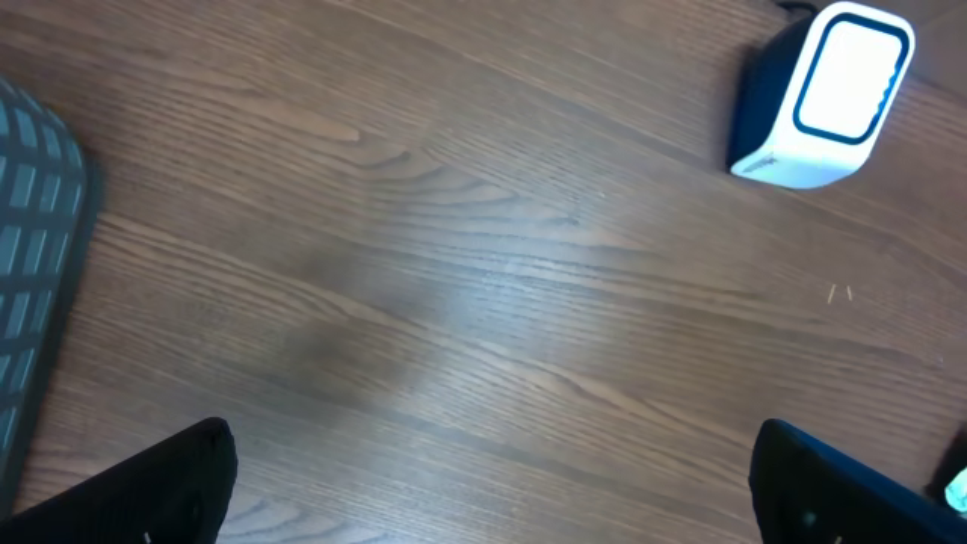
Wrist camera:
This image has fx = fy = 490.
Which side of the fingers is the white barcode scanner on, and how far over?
Close to 25.1cm to the right.
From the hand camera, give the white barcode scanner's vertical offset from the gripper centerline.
Target offset 4.5cm up.
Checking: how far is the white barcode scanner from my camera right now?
About 35.9cm from the camera.
